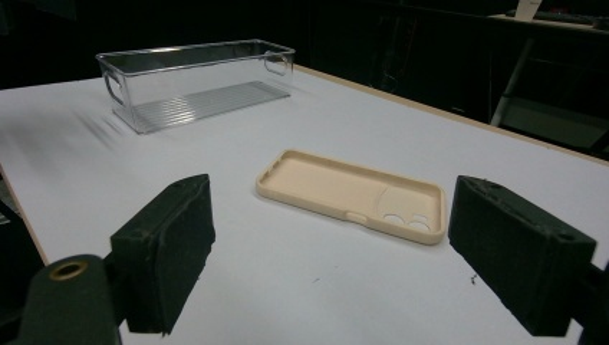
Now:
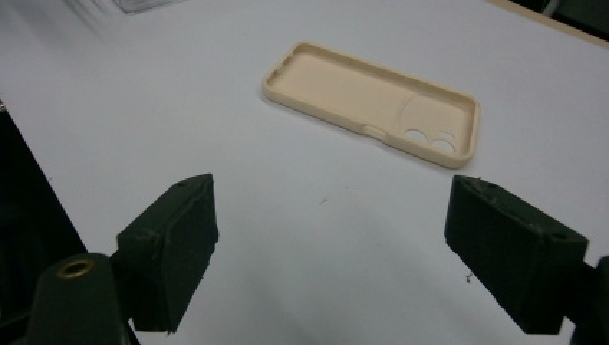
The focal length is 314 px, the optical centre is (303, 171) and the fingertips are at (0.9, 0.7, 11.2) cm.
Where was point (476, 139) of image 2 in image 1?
[445, 218]
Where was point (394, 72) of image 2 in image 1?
[368, 169]
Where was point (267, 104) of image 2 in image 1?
[261, 200]
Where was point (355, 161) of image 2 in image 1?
[342, 244]
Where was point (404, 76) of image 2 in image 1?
[376, 172]
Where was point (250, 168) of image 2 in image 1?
[247, 255]
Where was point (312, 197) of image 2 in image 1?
[305, 277]
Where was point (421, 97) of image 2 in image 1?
[394, 187]
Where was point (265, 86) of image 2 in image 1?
[258, 185]
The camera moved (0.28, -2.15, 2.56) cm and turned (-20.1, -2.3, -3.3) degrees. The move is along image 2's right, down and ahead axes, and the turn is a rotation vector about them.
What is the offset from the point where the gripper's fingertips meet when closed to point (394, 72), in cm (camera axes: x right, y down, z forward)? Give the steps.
Same point in image 1: (368, 169)
Lens distortion: small
With the camera's turn undone = (368, 169) rotated by (20.1, 2.3, 3.3) degrees = (389, 58)
Parallax in y = 58 - 72 = -14 px
Pixels from centre = 58 - 171 = -113 px
Depth = (focal length * move down - pixels from centre * move ahead) / parallax = (314 * (-2.15) - (-113) * 2.56) / (-14) = (-675.1 - (-289.28)) / (-14) = -385.82 / (-14) = 27.6 cm
Right of the camera = (x - centre x) * depth / focal length = (394 - 303) * 27.6 / 314 = 8.0 cm
Down from the camera = (y - centre y) * depth / focal length = (72 - 171) * 27.6 / 314 = -8.7 cm
Offset = (right, down, depth) - fingertips = (8.0, -8.7, 27.6) - (0.9, 0.7, 11.2) = (7.1, -9.4, 16.4) cm
Between the fingers? no
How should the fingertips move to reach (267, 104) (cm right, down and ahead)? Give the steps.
Same point in image 1: (261, 200)
Lens distortion: small
With the camera's turn undone = (261, 200) rotated by (20.1, 2.3, 3.3) degrees = (274, 86)
Parallax in y = 86 - 104 = -18 px
Pixels from centre = 86 - 171 = -85 px
Depth = (focal length * move down - pixels from centre * move ahead) / parallax = (314 * (-2.15) - (-85) * 2.56) / (-18) = (-675.1 - (-217.6)) / (-18) = -457.5 / (-18) = 25.4 cm
Right of the camera = (x - centre x) * depth / focal length = (267 - 303) * 25.4 / 314 = -2.9 cm
Down from the camera = (y - centre y) * depth / focal length = (104 - 171) * 25.4 / 314 = -5.4 cm
Offset = (right, down, depth) - fingertips = (-2.9, -5.4, 25.4) - (0.9, 0.7, 11.2) = (-3.8, -6.1, 14.2) cm
Between the fingers? no
